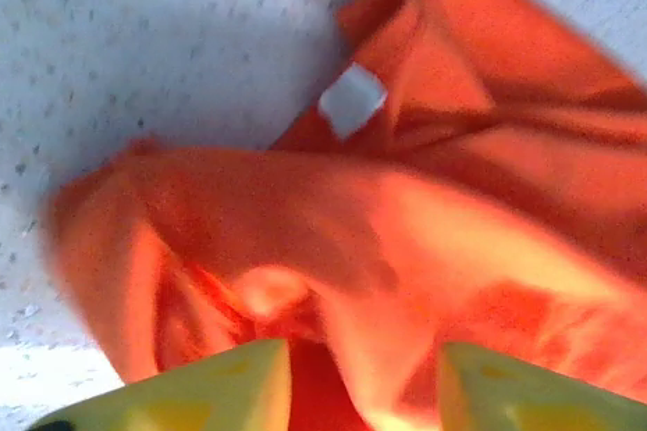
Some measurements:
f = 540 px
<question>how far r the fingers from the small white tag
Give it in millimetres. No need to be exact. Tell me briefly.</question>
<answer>109 mm, roughly.</answer>
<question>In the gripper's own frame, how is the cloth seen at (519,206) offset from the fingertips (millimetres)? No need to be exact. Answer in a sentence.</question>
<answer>Shift 74 mm right, 58 mm down and 154 mm forward.</answer>
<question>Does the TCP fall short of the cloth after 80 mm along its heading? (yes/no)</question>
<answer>Yes.</answer>
